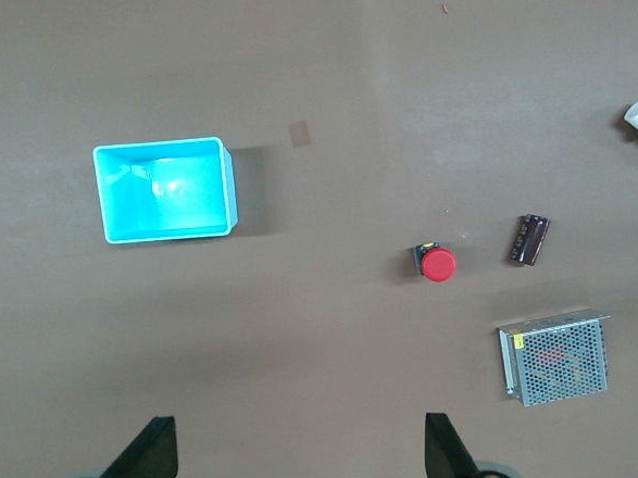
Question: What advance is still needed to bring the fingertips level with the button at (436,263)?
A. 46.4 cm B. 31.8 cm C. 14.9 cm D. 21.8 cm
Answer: B.

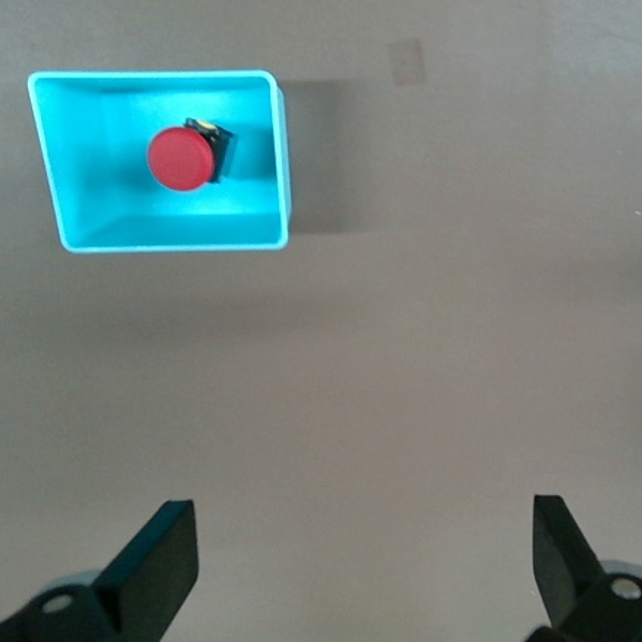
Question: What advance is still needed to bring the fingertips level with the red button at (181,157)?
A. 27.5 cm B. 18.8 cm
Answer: B.

